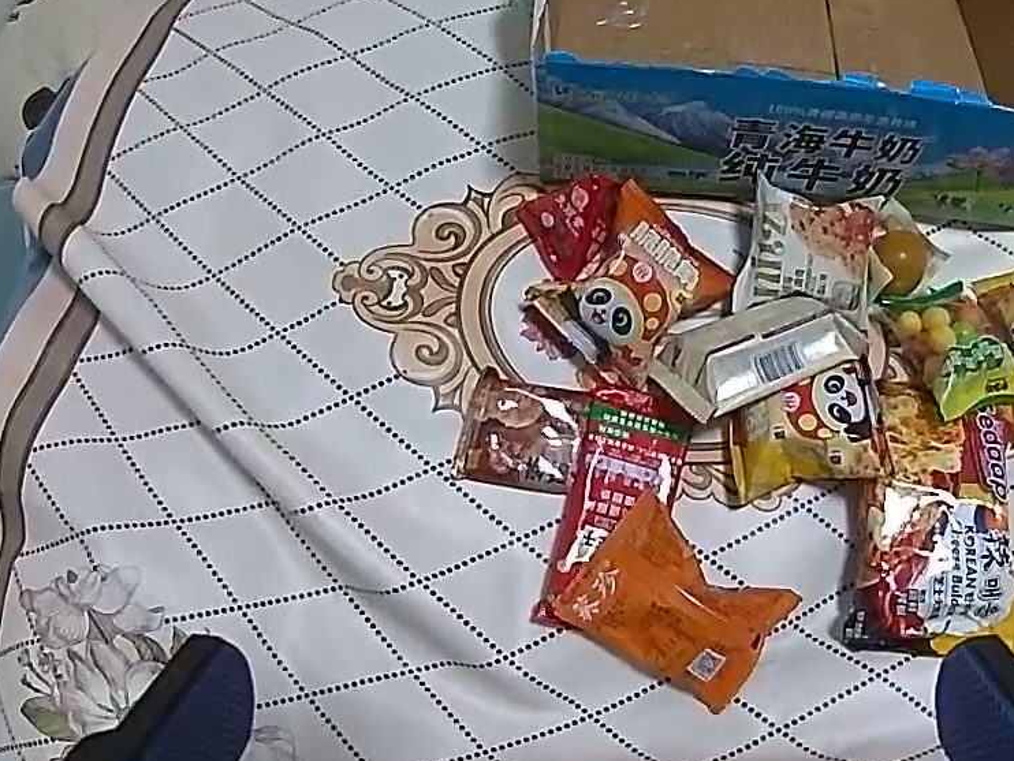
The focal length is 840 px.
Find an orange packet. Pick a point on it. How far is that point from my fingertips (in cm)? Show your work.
Where the fingertips would meet: pixel (585, 609), depth ≈ 13.1 cm
Orange packet: pixel (640, 593), depth ≈ 34.2 cm
Forward = object depth - fingertip depth = 34.2 - 13.1 = 21.1 cm
Right of the fingertips ≈ 2.2 cm
Down from the fingertips ≈ 4.9 cm
Straight-line distance = sqrt(forward^2 + right^2 + down^2) = sqrt(21.1^2 + 2.2^2 + 4.9^2) = 21.8 cm
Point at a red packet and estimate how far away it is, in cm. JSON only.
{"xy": [633, 451], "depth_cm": 36.5}
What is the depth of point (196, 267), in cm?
36.9
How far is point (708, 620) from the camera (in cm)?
33.8
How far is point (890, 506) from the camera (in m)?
0.345
